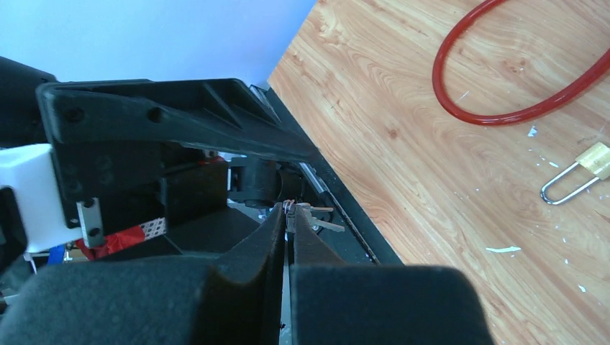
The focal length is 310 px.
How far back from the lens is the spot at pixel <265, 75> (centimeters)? approximately 74.7 centimeters
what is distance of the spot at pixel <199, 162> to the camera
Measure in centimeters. approximately 21.2 centimeters
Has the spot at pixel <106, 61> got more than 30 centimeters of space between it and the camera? yes
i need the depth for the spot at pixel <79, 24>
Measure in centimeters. approximately 51.6 centimeters
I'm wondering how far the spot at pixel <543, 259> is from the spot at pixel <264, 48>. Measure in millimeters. approximately 627 millimeters
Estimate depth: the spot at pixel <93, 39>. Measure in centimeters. approximately 54.0 centimeters
